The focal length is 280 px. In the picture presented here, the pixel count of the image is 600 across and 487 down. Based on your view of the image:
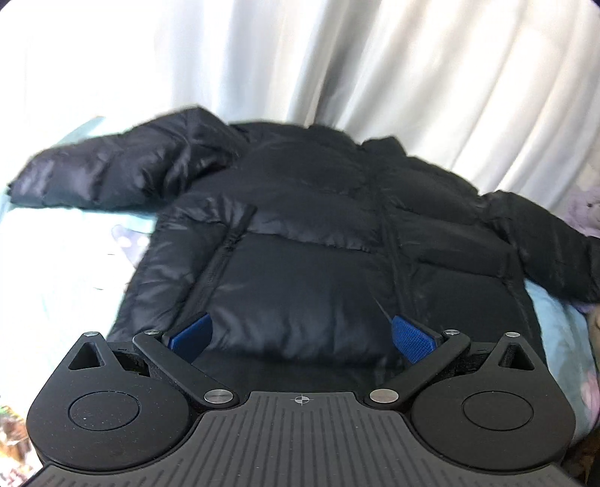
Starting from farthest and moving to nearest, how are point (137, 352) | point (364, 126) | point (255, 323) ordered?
point (364, 126) → point (255, 323) → point (137, 352)

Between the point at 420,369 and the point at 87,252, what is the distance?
15.76 inches

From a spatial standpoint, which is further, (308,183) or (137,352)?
(308,183)

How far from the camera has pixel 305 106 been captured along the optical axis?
590 millimetres

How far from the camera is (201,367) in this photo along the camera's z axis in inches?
8.11

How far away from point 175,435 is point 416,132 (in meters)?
0.728

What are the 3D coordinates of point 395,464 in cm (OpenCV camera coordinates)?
(1.7, 4.0, 3.9)

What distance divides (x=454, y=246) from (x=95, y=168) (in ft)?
1.805

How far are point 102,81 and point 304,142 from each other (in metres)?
0.590

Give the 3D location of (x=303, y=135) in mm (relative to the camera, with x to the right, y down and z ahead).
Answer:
(2, -229, 532)

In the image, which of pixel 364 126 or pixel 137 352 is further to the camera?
pixel 364 126

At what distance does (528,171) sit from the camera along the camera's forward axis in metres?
0.616

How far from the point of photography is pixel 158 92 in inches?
21.87

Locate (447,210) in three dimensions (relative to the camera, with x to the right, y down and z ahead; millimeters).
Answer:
(259, -69, 452)

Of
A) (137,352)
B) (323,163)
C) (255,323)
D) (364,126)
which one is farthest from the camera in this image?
(364,126)

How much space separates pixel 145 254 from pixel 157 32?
0.552 meters

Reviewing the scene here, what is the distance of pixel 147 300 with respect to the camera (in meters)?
0.230

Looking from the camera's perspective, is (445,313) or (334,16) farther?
(334,16)

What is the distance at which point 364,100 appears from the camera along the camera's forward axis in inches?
22.79

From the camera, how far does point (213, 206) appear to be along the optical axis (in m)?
0.312

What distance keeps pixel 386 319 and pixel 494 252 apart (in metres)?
0.252

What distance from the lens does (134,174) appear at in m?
0.333

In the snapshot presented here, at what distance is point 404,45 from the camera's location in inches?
17.83
